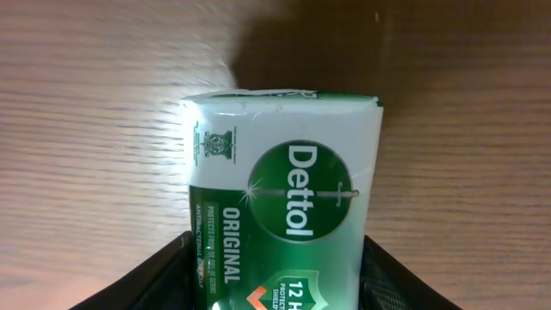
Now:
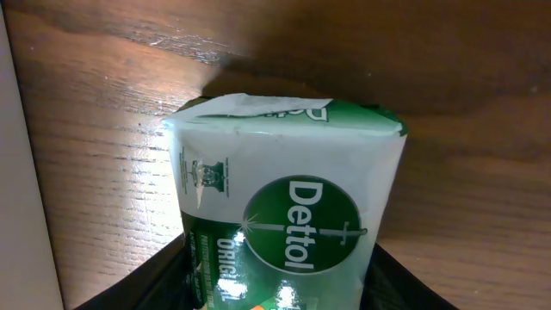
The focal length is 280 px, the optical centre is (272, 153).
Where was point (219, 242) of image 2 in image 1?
moved
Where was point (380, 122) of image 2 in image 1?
moved
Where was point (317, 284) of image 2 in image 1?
moved
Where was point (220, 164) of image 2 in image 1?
moved
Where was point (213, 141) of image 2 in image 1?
moved
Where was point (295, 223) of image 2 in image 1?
moved
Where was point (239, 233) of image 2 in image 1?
moved
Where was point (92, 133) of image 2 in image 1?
out of view
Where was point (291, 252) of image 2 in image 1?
moved
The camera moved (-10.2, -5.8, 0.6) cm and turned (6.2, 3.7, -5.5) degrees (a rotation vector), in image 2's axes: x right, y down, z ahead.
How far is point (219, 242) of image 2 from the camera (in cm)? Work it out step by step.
Match in image 1: it moved, so can't triangulate
Depth ≈ 6.9 cm
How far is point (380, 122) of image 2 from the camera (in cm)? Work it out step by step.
Match in image 1: it moved, so can't triangulate
Depth ≈ 6.0 cm
